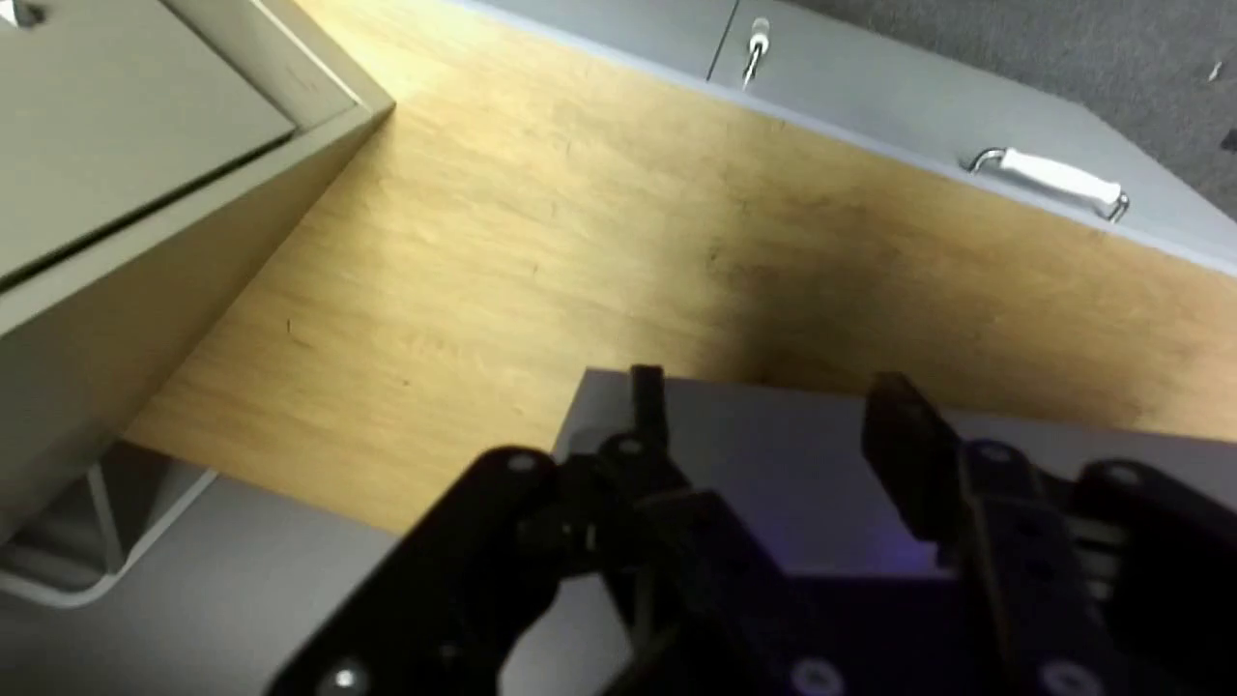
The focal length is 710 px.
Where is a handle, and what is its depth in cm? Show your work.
Pixel: (1050, 172)
Edge pixels: (979, 154), (1128, 206)
Apparent size = sqrt((1128 - 979)**2 + (206 - 154)**2) = 158 px
Physical size ~ 11.5 cm
Distance from the camera = focal length * physical size / apparent size = 710 * 11.5 / 158 = 51.7 cm
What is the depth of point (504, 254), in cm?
56.3
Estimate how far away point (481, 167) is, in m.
0.53
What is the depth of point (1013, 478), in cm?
11.8
